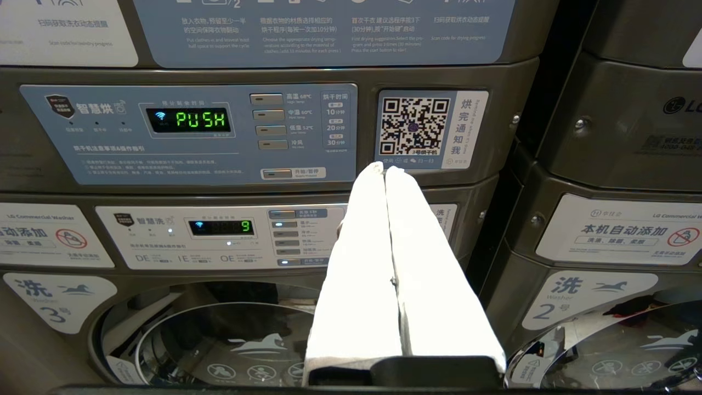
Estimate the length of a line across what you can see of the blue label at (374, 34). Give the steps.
Real size ≈ 28.0 cm
Opposite edges: (145, 34), (505, 34)
Size in pixels = 505 - 145 = 360 px
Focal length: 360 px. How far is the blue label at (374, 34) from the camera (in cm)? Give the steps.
Distance = focal length · real size / size in pixels = 360 · 28.0 / 360 = 28.0 cm
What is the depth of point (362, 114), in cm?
32.4
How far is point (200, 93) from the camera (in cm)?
30.1
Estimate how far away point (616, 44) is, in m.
0.32
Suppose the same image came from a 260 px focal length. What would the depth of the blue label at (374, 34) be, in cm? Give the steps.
Distance = focal length · real size / size in pixels = 260 · 28.0 / 360 = 20.2 cm
